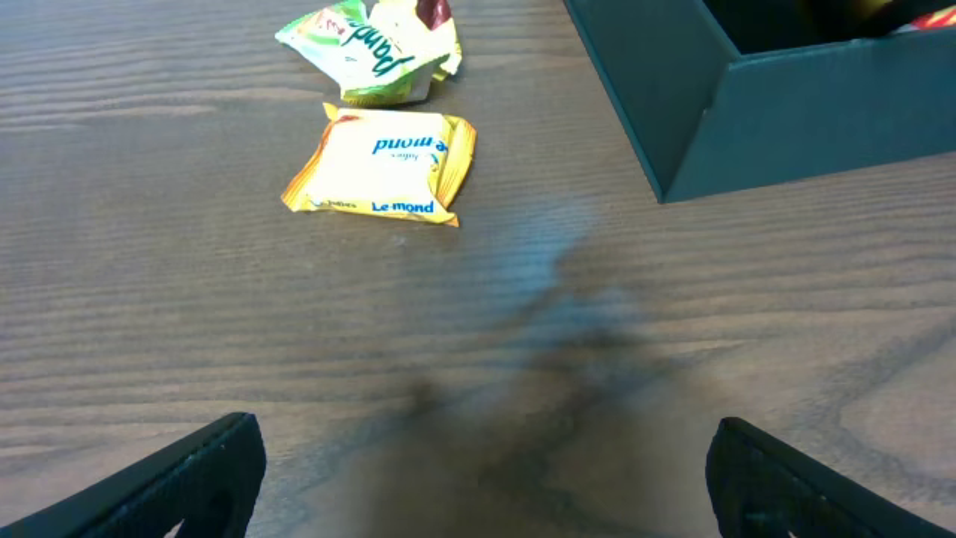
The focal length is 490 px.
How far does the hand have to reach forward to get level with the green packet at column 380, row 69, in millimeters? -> 184 mm
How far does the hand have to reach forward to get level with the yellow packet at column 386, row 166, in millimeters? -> 144 mm
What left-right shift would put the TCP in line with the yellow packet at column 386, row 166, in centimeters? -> left by 4.2 cm
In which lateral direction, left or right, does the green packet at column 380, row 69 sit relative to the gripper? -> left
